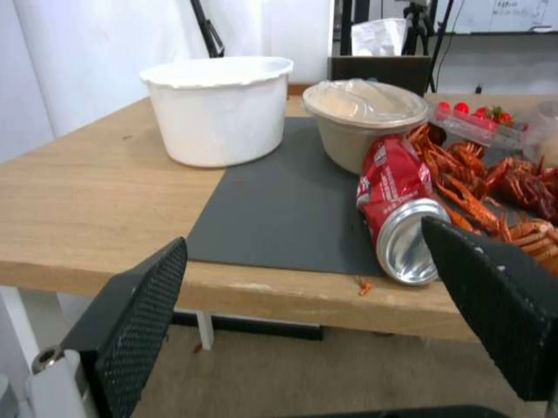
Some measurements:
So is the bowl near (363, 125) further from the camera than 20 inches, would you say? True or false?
False.
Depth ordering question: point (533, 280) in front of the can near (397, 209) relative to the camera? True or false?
True.
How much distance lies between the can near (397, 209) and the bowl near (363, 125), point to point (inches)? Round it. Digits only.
5
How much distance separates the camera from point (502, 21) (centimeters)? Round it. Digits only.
207
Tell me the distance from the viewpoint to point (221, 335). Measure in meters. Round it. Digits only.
1.13
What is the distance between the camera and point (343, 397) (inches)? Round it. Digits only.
37
